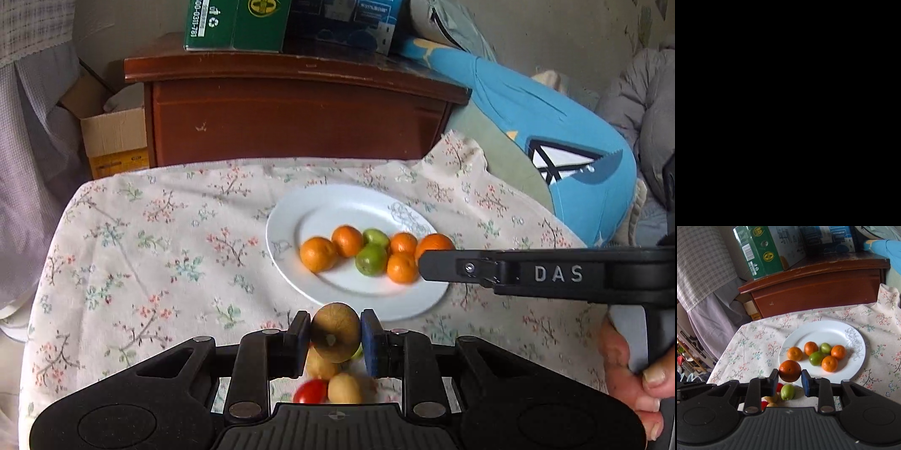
est. distance point (780, 331) to the green fruit @ (788, 392): 8.7 inches.
dist point (885, 306) to point (694, 320): 33.7 inches.
the green fruit @ (788, 392) or point (780, 331) farther away: Point (780, 331).
which farther point (885, 306) or point (857, 251): Point (857, 251).
far object point (694, 320) vs point (776, 313): Point (694, 320).
distance point (798, 283) to point (776, 313): 5.5 inches.
3D distance between point (782, 258) and point (857, 251): 12.9 inches.
